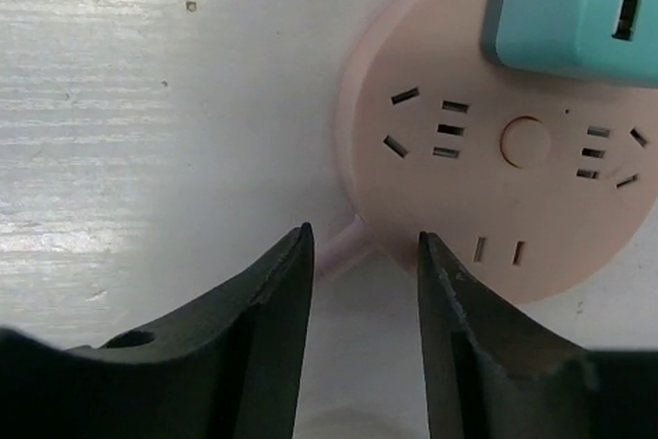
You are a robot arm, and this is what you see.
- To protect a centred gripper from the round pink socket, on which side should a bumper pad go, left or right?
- right
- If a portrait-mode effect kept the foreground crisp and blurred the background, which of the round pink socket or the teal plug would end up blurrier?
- the round pink socket
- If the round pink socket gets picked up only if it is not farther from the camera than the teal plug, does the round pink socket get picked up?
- no
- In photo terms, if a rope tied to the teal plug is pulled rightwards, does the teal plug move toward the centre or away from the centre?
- away from the centre
